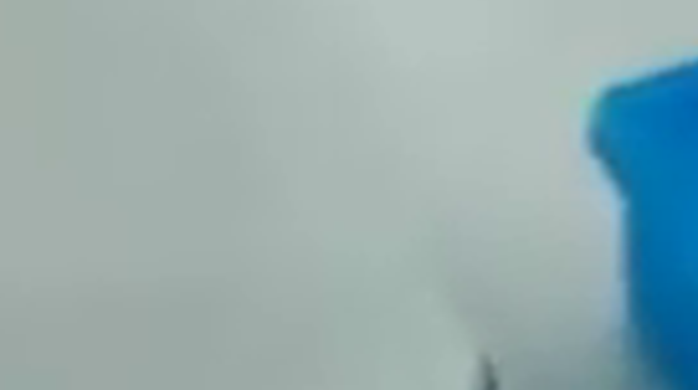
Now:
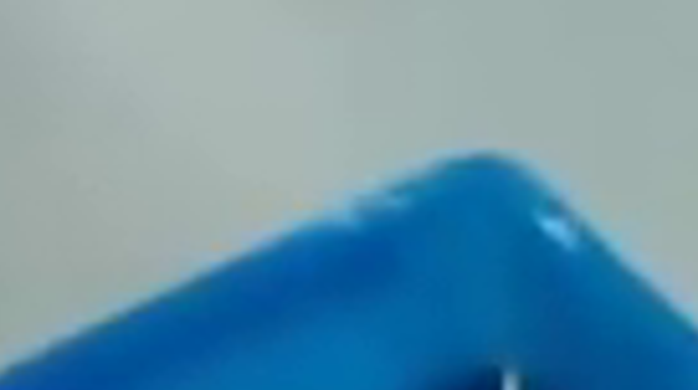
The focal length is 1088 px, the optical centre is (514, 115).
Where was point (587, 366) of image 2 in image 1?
out of view
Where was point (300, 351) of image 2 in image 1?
out of view
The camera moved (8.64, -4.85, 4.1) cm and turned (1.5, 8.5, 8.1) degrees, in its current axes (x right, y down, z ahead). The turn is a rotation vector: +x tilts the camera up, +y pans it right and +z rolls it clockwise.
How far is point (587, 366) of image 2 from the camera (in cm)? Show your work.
In image 1: out of view, so can't triangulate
Depth ~ 18.7 cm
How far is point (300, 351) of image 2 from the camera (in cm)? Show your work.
In image 1: out of view, so can't triangulate
Depth ~ 19.5 cm
